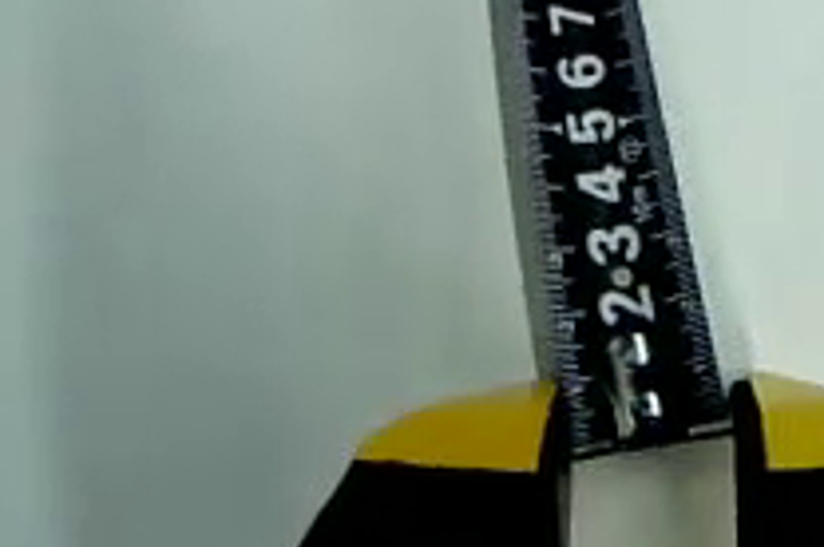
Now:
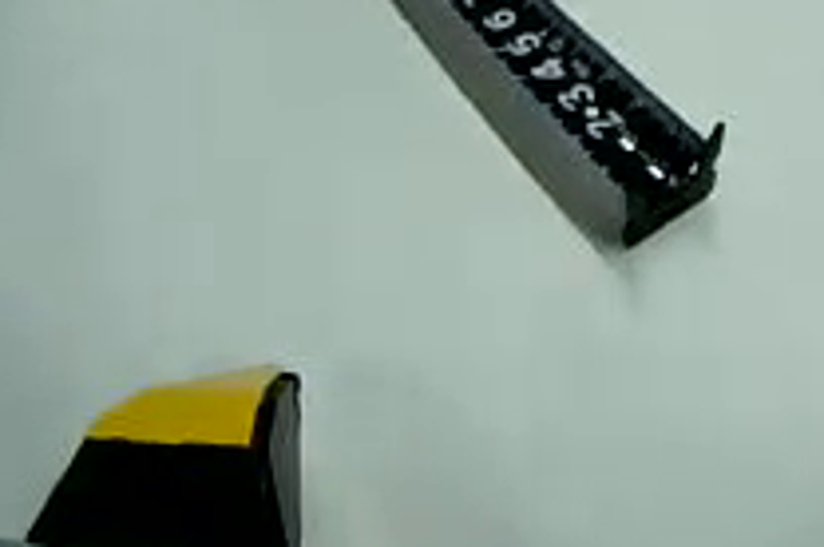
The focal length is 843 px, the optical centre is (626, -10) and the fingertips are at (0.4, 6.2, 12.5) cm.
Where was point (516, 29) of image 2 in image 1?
[582, 48]
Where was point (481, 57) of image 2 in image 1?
[519, 66]
